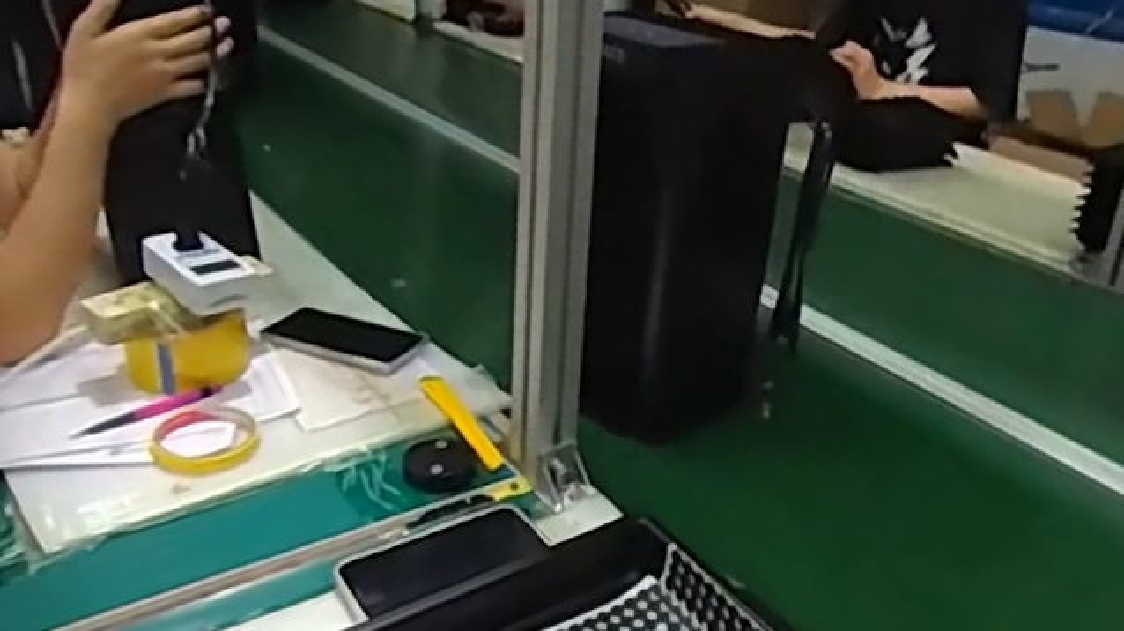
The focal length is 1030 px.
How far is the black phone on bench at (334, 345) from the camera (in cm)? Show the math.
Opposite edges: (270, 324), (412, 357)
Physical span ≈ 14.8 cm
Apparent span = sqrt((412 - 270)^2 + (357 - 324)^2) = 146 px
Depth = focal length * physical span / apparent span = 1030 * 14.8 / 146 = 104.4 cm
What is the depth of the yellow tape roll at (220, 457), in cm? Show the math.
Opposite edges: (150, 456), (258, 426)
Physical span ≈ 9.4 cm
Apparent span = sqrt((258 - 150)^2 + (456 - 426)^2) = 112 px
Depth = focal length * physical span / apparent span = 1030 * 9.4 / 112 = 86.4 cm
